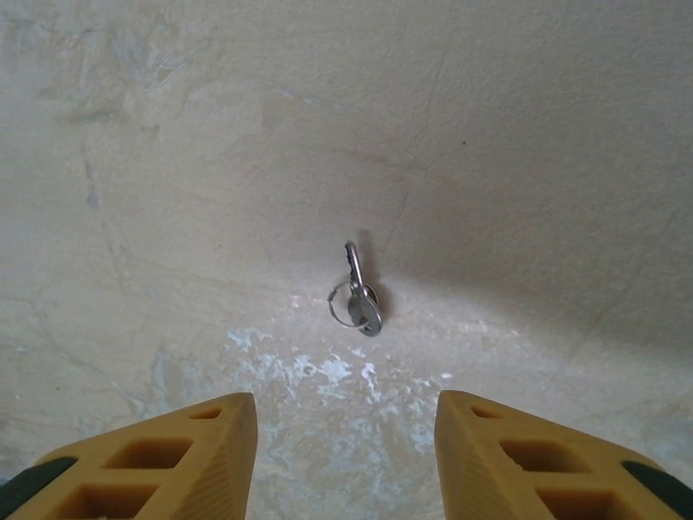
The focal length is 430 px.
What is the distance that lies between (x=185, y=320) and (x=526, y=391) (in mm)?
124

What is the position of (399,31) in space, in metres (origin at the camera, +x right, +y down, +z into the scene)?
(0.014, -0.058, 0.108)

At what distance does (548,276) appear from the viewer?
111 mm

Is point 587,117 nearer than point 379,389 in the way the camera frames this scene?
Yes

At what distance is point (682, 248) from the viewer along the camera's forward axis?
9.7 cm

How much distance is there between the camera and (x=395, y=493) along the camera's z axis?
15.0cm

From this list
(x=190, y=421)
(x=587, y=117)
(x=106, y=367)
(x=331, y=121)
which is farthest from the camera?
(x=106, y=367)

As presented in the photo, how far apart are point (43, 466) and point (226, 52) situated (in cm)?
11.5

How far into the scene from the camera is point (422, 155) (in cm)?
11.5

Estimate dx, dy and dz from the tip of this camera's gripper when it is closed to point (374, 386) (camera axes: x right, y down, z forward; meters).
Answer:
(0.009, 0.009, 0.047)

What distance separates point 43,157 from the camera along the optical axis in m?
0.174

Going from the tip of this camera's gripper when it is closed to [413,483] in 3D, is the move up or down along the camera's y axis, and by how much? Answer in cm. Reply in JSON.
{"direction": "down", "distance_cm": 4.4}

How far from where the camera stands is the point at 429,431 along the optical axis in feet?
0.452

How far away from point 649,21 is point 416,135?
0.177ft

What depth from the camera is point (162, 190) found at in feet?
0.504

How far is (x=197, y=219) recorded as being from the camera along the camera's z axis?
151 mm

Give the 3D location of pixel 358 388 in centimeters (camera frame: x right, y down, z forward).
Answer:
(0.5, 4.4, 14.4)

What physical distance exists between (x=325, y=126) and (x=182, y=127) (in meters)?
0.053

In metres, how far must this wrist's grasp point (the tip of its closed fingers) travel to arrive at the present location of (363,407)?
0.055

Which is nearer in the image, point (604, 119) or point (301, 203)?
point (604, 119)

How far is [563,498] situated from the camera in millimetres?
60

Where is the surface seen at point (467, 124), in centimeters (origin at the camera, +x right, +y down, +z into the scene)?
(3.1, -3.4, 10.8)

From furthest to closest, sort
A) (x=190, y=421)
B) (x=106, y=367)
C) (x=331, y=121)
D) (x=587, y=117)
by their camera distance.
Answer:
(x=106, y=367) > (x=331, y=121) > (x=587, y=117) > (x=190, y=421)

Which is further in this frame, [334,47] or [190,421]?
[334,47]

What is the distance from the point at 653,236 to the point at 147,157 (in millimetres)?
156

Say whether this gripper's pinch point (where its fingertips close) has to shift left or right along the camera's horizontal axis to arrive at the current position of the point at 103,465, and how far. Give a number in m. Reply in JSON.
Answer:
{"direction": "left", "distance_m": 0.037}

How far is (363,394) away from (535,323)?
61 mm
